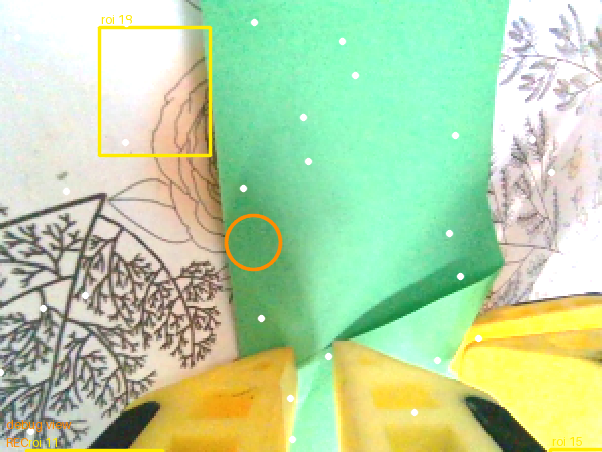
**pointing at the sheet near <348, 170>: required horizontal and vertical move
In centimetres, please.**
The gripper is lined up with the sheet near <348, 170> once it moves 0.9 centimeters to the right and 4.5 centimeters up.

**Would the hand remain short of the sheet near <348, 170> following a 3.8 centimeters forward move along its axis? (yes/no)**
no

